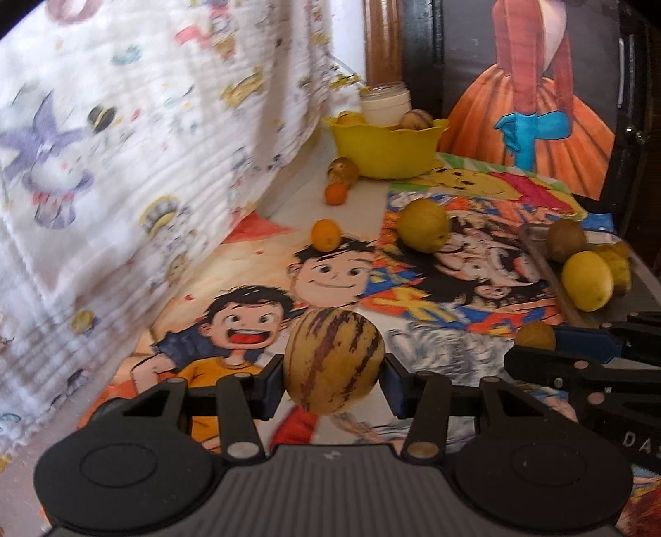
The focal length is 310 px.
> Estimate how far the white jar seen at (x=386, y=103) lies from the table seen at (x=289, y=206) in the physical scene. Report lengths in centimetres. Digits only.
21.8
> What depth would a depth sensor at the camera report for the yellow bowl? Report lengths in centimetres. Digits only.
42.0
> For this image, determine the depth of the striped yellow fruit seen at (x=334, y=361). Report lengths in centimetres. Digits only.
12.5
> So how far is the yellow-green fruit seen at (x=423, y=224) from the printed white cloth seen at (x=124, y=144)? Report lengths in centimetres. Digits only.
25.4
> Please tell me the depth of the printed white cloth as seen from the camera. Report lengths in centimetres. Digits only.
12.4
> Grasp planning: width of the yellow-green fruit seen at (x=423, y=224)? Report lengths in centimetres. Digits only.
5.4
